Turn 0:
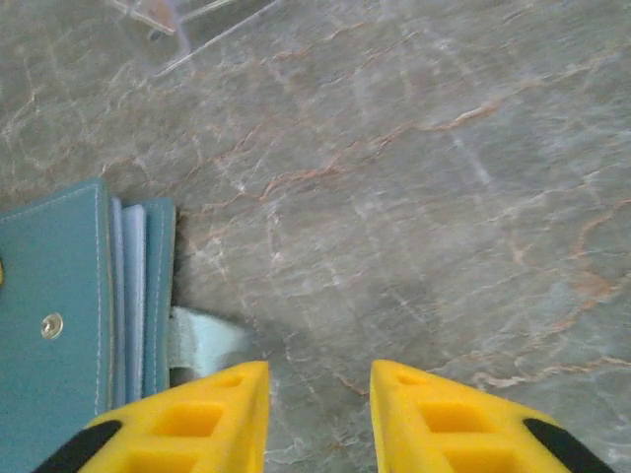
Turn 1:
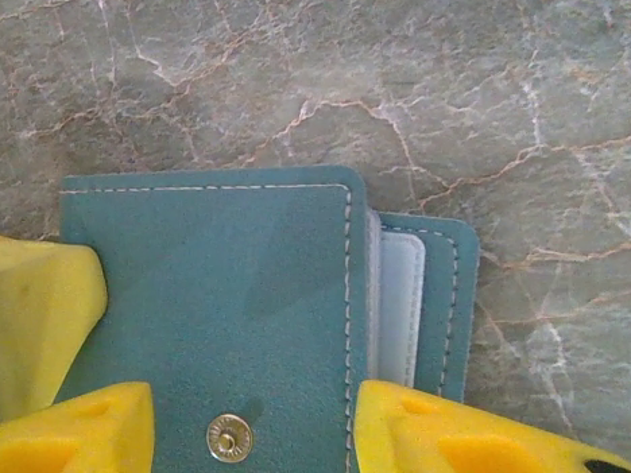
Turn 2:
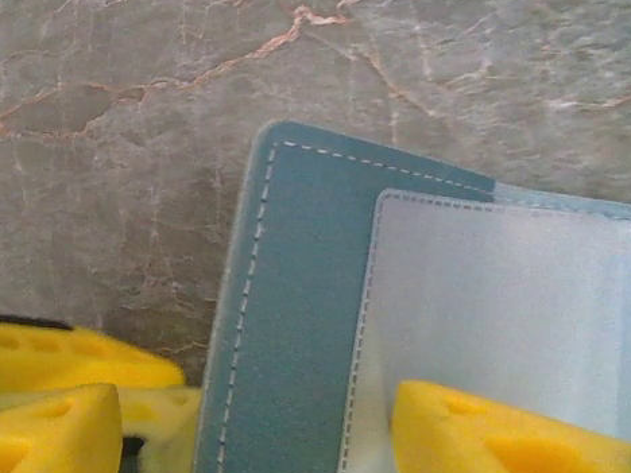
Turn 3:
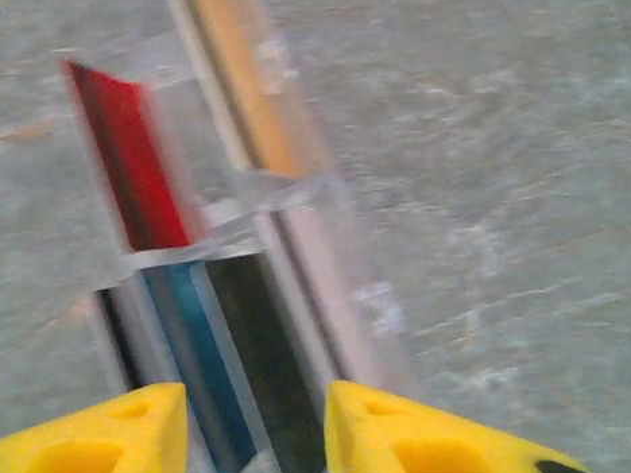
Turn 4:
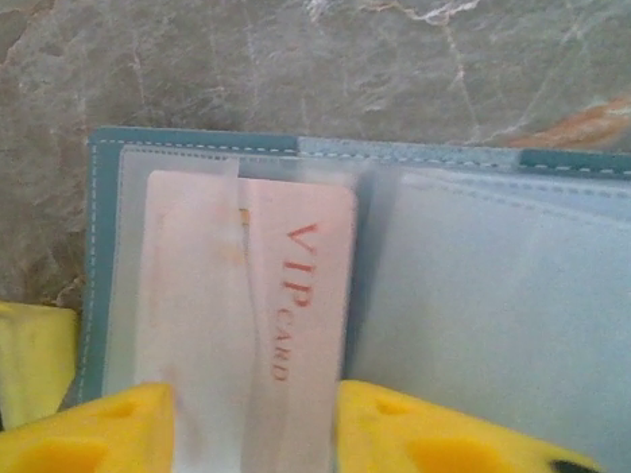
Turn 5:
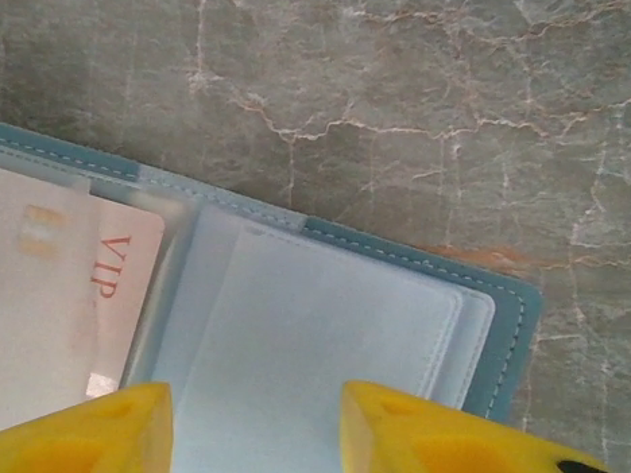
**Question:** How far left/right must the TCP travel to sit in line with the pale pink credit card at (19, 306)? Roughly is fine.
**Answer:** left by 57 millimetres

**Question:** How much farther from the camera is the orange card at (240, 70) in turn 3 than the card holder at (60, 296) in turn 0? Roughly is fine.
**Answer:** 149 millimetres

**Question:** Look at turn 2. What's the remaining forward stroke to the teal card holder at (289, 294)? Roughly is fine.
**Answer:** 11 millimetres

